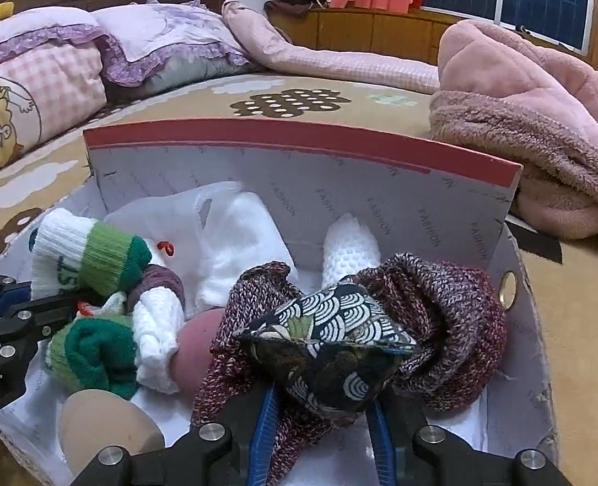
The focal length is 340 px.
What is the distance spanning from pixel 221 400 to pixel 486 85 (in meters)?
0.343

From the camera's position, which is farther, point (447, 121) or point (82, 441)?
point (447, 121)

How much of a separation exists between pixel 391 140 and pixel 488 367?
10.1cm

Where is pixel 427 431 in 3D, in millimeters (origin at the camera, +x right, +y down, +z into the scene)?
(31, 45, 68)

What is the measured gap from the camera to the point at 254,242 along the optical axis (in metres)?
0.167

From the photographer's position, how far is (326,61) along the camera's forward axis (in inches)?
35.30

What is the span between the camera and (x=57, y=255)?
4.94 inches

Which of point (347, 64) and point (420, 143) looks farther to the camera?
point (347, 64)

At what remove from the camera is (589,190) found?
0.663 ft

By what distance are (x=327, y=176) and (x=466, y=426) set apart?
0.427ft

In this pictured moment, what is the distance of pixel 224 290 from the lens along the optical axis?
0.505ft

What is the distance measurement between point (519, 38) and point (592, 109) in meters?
0.123

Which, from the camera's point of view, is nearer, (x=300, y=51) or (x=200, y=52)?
(x=200, y=52)

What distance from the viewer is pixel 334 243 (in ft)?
0.558

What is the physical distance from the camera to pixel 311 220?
182mm

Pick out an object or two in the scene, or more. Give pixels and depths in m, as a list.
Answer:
- dark patterned pouch (330,348): 0.081 m
- maroon knit cloth (440,309): 0.101 m
- pink fleece robe (573,134): 0.208 m
- sock (89,254): 0.132 m

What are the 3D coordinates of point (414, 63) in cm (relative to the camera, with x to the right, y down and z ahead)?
(37.6, -62.6, 99.8)

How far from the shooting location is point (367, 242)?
0.549 ft
